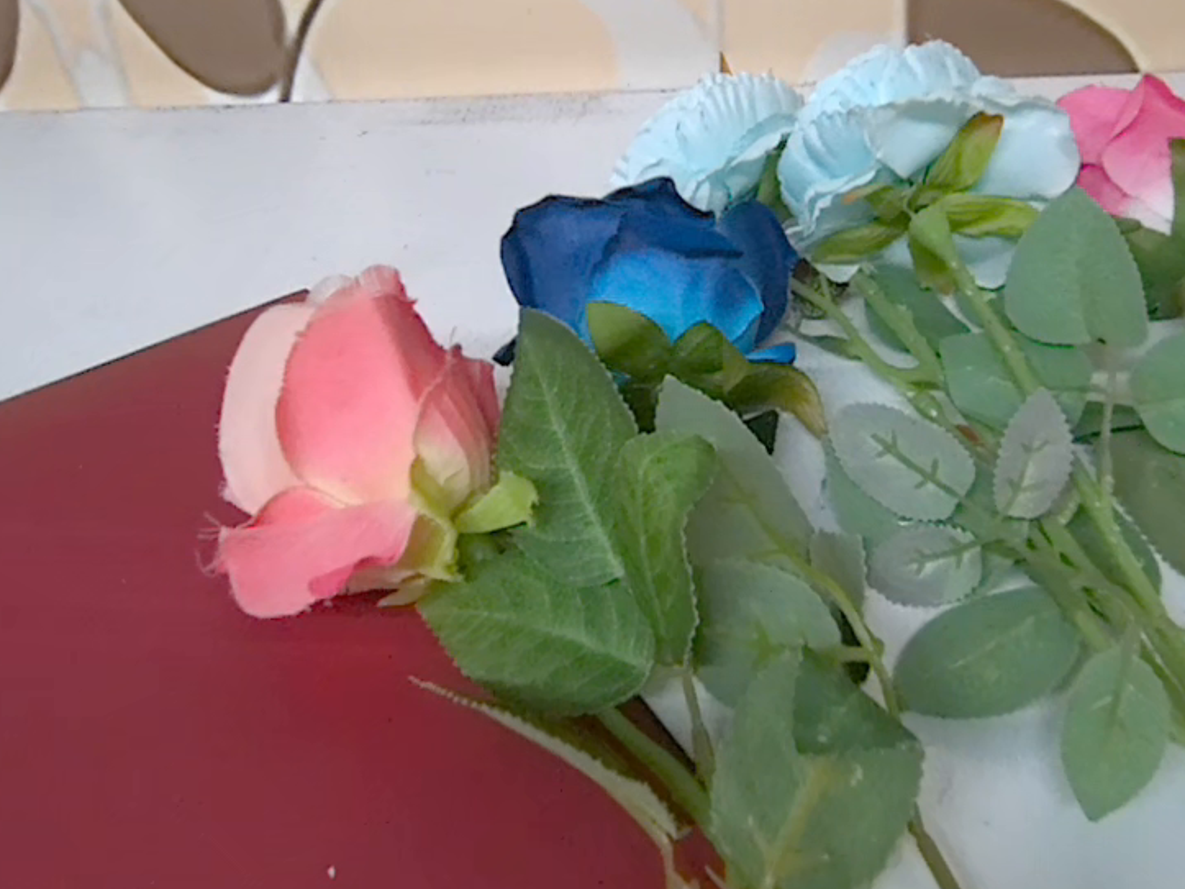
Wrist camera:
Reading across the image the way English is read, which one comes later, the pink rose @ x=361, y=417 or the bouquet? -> the bouquet
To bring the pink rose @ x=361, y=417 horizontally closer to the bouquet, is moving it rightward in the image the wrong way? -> no
